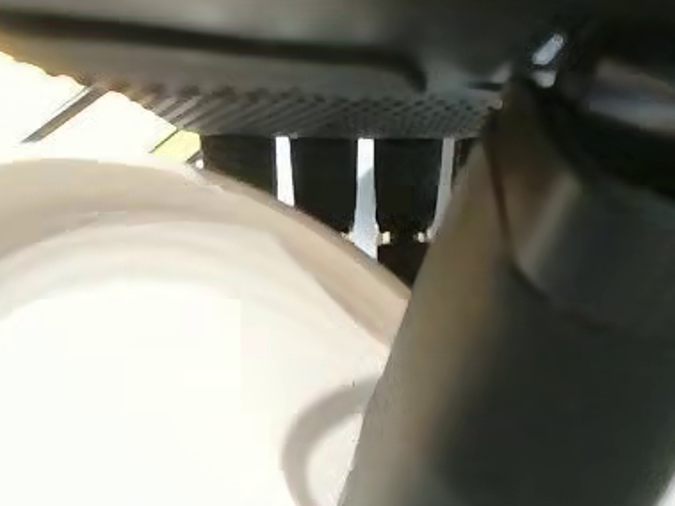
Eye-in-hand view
distance camera pixel [553, 342]
Tell me briefly.
=> Depth: 2 in.
please estimate depth for pixel [455, 448]
Tell me briefly.
=> 2 in from the camera.
nearer the camera? pixel [214, 61] or pixel [193, 225]
Tell me briefly.
=> Pixel [214, 61] is in front.
need distance pixel [214, 61] to pixel [455, 448]
Tell me briefly.
=> Estimated: 2 in.
